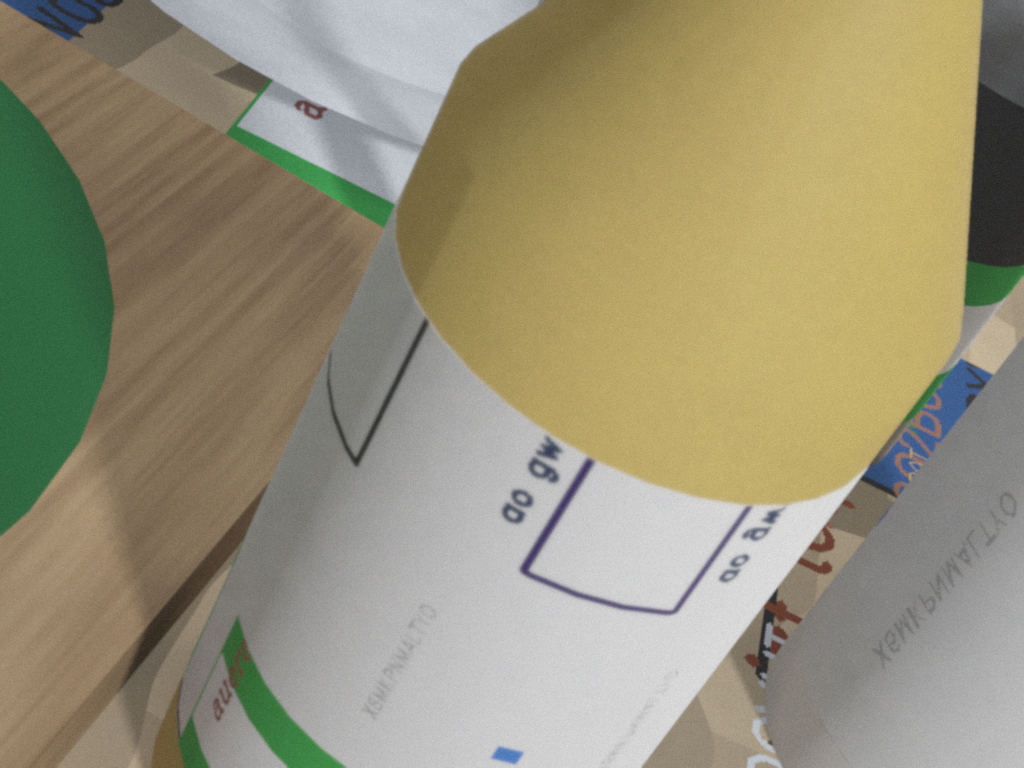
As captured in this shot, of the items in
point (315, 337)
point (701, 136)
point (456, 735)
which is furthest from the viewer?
point (315, 337)

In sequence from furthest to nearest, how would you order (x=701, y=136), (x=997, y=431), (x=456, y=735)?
(x=997, y=431) → (x=456, y=735) → (x=701, y=136)

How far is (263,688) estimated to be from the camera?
222mm

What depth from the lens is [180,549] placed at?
27.1cm

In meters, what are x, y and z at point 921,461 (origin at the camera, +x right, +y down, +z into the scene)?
(0.099, 0.019, 0.409)

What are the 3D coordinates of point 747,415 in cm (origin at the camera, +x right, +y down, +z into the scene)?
(2.4, 0.3, 17.4)

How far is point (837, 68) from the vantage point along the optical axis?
166 millimetres

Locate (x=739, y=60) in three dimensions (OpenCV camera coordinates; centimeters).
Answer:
(2.2, -3.2, 16.6)

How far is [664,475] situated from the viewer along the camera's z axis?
0.18 m

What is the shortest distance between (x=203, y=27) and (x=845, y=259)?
0.25 m

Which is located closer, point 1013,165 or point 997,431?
point 997,431

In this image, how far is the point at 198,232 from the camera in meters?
0.33

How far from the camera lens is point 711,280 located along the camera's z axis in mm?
168

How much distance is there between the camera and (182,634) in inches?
11.02

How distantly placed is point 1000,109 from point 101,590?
194mm

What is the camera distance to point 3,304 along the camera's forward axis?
10.93 inches

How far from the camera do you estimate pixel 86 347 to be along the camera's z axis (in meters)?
0.27

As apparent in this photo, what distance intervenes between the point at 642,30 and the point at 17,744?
0.13 m

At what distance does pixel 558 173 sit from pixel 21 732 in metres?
0.12

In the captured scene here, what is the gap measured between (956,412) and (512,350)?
279mm

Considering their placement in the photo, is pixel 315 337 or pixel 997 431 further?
pixel 315 337

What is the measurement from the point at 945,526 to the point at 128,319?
14.9 centimetres

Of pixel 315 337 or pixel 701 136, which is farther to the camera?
pixel 315 337
